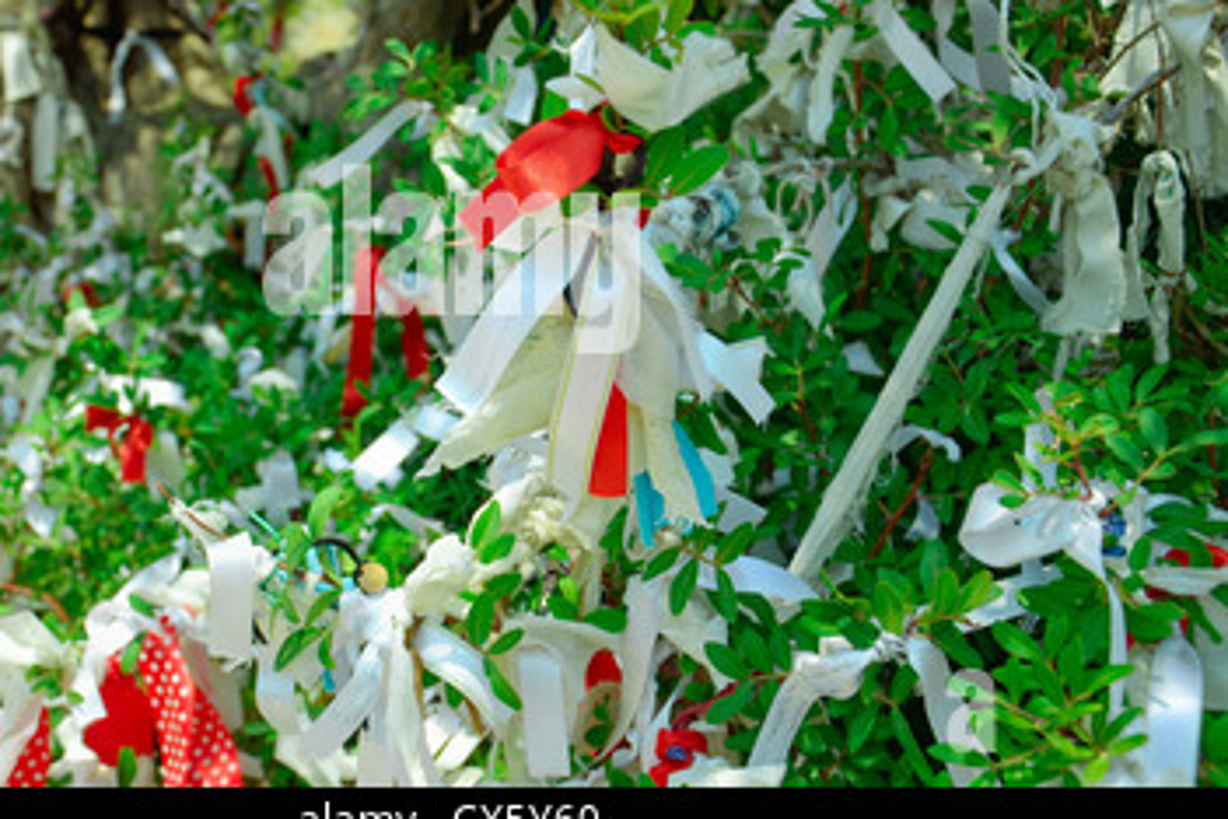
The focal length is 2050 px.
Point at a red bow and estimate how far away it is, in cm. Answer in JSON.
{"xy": [544, 169], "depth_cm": 114.0}
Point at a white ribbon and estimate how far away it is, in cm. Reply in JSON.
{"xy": [897, 393], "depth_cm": 119.1}
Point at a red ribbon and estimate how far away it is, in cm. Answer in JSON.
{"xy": [369, 334], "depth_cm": 160.9}
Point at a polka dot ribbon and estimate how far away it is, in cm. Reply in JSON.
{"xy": [166, 719], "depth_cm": 142.1}
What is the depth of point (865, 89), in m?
1.40
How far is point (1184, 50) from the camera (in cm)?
121.8
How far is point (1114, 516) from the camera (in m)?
1.15
